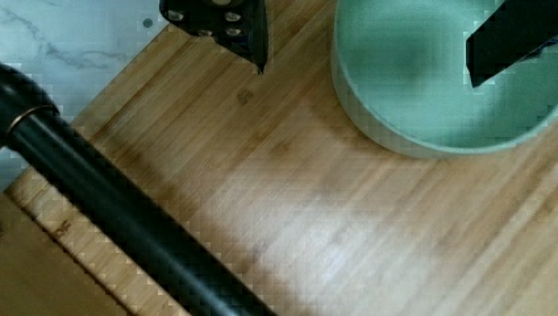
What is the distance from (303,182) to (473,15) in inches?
5.40

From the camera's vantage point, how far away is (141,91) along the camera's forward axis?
0.773ft

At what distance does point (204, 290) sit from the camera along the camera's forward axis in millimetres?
152

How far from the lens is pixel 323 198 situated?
0.752 feet

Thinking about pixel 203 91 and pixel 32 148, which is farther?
pixel 203 91

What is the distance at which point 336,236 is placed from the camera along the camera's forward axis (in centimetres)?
22.6

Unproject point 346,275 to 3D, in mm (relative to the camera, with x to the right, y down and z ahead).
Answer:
(34, 67, 223)

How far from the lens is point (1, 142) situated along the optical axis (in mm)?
162

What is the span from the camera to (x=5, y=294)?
15.4 cm

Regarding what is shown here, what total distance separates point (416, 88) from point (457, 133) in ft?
0.11

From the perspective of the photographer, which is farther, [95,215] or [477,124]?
[477,124]

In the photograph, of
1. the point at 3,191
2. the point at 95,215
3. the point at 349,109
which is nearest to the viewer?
the point at 95,215

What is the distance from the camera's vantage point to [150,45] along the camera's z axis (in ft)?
0.79

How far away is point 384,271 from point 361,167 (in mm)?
59

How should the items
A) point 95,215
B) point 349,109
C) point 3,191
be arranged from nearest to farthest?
point 95,215
point 349,109
point 3,191

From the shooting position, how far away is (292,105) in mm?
237

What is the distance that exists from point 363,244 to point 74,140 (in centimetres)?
15.3

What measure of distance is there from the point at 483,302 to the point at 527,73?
0.409ft

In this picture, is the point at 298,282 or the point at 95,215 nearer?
the point at 95,215

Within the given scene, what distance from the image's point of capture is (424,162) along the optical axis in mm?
233

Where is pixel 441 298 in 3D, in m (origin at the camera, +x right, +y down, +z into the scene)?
(0.085, 0.078, 0.221)

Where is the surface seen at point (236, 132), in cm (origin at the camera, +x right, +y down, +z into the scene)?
(-2.8, -1.2, 23.4)
